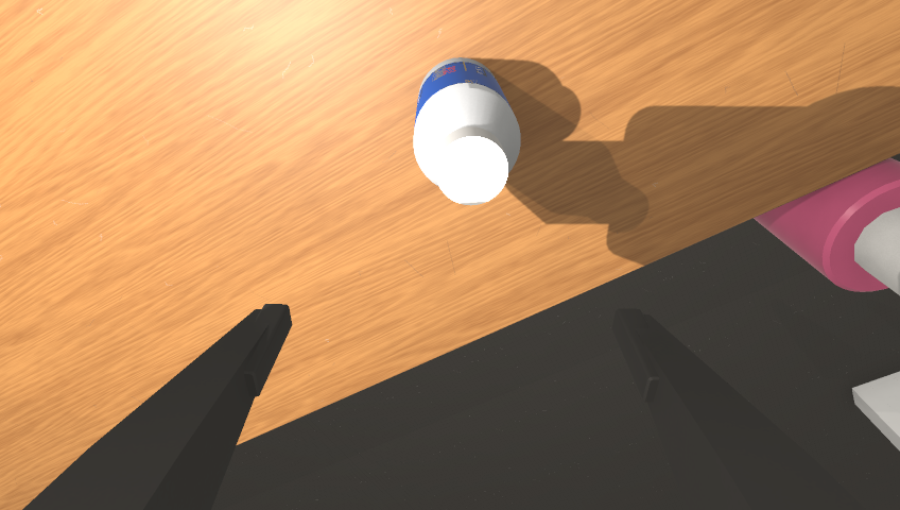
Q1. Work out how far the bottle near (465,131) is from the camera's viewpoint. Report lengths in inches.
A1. 8.1

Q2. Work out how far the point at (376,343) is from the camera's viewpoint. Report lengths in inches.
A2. 16.0

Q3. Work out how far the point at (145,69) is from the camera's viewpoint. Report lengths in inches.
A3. 11.7

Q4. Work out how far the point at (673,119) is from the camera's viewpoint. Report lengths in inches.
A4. 12.6

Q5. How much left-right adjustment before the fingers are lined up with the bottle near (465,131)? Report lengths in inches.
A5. right by 0.2

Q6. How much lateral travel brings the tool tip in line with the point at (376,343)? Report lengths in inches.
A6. left by 2.4

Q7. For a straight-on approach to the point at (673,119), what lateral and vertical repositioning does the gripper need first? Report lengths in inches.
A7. right by 5.5, then up by 0.2

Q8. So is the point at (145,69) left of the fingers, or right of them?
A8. left

